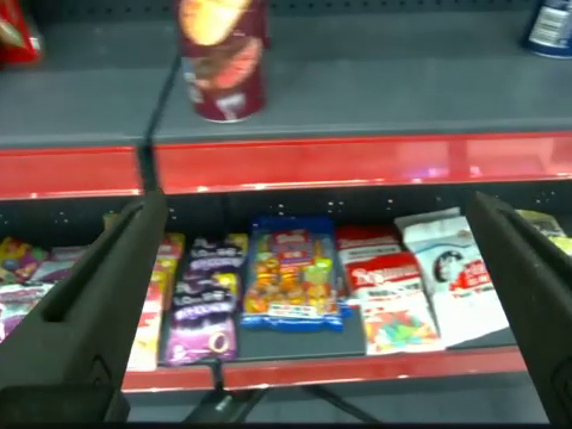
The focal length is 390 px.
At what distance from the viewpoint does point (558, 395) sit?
3.27 inches

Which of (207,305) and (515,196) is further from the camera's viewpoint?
(515,196)

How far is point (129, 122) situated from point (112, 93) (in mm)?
66

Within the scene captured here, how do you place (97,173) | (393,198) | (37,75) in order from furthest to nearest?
(393,198)
(37,75)
(97,173)

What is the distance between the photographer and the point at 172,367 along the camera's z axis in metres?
0.600

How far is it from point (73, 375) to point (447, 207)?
0.825 metres

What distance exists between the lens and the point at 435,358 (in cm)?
62.1

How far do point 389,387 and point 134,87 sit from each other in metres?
0.896

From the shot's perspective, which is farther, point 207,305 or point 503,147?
point 207,305

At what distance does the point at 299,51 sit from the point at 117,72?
19.7cm

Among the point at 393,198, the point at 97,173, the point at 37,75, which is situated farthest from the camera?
the point at 393,198

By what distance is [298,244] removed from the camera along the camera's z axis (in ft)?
2.361

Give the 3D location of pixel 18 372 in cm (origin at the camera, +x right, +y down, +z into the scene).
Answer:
(-4.5, 2.7, 6.6)

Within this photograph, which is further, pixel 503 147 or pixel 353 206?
pixel 353 206

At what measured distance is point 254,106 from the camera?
0.332 m

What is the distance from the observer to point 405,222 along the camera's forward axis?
2.505 feet

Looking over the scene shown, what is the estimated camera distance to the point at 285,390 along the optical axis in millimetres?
954

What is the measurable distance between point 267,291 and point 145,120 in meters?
0.391

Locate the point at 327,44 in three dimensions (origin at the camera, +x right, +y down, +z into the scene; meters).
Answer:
(0.048, -0.198, 0.458)

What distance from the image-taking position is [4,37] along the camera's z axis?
1.426 feet

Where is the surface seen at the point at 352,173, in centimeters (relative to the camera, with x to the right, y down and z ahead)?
(5.4, -3.4, 32.4)

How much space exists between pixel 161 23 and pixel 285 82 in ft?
0.811

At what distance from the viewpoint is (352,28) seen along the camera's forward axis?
497 mm
